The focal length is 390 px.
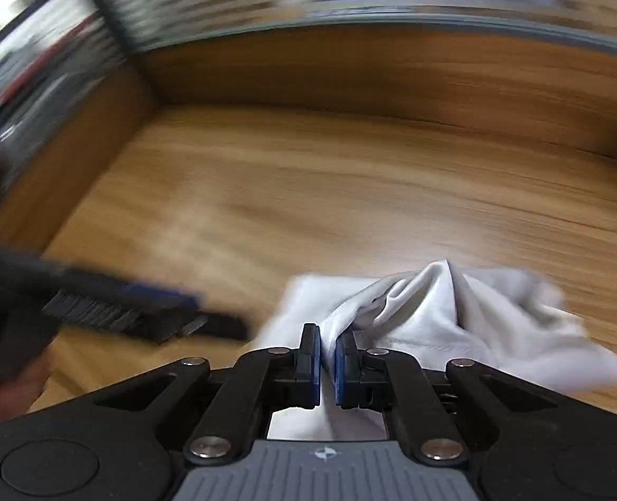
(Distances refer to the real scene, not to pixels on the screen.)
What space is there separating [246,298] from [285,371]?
282mm

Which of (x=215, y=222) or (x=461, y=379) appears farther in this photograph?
(x=215, y=222)

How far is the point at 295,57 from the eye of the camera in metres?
0.420

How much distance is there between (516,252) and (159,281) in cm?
37.8

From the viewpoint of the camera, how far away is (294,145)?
476mm

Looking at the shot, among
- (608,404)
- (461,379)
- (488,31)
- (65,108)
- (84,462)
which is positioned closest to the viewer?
(84,462)

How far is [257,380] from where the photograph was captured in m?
0.081

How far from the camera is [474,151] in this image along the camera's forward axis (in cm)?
36.6

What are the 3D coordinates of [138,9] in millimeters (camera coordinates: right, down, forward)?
(-283, -385, 506)

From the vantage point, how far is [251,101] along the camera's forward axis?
0.545 m

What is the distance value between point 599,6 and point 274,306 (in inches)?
15.76

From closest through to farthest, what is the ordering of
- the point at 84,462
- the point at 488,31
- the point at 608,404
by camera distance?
1. the point at 84,462
2. the point at 608,404
3. the point at 488,31

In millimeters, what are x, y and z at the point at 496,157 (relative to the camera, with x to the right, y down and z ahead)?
(185, -93, 352)

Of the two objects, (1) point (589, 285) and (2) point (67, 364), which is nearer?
(1) point (589, 285)

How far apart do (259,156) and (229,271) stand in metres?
0.169

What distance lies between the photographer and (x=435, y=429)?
0.061 meters

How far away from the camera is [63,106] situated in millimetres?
568

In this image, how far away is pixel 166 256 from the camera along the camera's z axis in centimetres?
45.7

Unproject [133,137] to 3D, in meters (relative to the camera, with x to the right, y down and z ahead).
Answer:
(-0.338, -0.213, 0.680)

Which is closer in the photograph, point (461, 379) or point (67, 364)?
point (461, 379)

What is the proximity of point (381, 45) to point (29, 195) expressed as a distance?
608 mm

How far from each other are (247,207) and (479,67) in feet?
0.951

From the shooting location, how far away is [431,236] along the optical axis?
32.9cm
